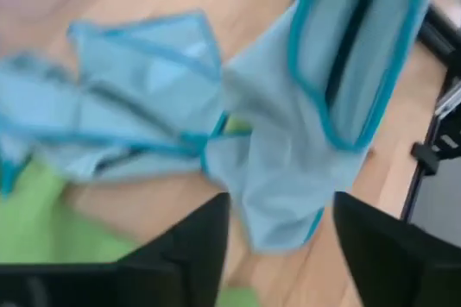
Q1. answer left or right: which way must the light blue towel at 126,125 move to be horizontally centred in the image?
A1. right

Q2. which way does the green towel at 34,231 need to move to get to the light blue towel at 126,125? left or right?
A2. right

Q3. Which vertical image direction gets the gripper lined up with the green towel at 34,231?
A3. down

Q4. To get to the green towel at 34,231, what vertical direction in the photo does the light blue towel at 126,125 need to move in?
A4. down

